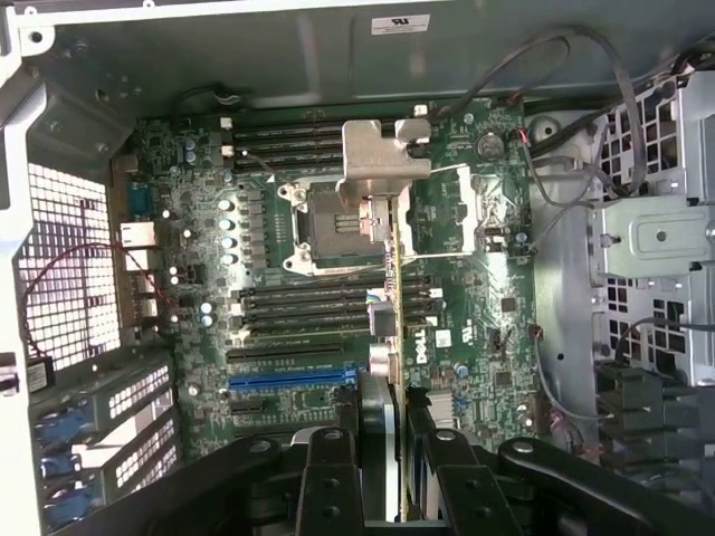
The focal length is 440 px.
viewer distance to the gpu at (380, 162) - 0.134 m
d(the gpu at (380, 162), the spot at pixel (323, 394)) - 0.248 m
viewer distance to the motherboard at (279, 325) - 0.336 m
viewer distance to the spot at pixel (343, 452) - 0.098 m
the spot at pixel (92, 487) z distance from camera - 0.234 m
Euclidean the motherboard at (279, 325)–the spot at pixel (687, 221) - 0.279 m
the spot at pixel (323, 394) z distance from camera - 0.343 m
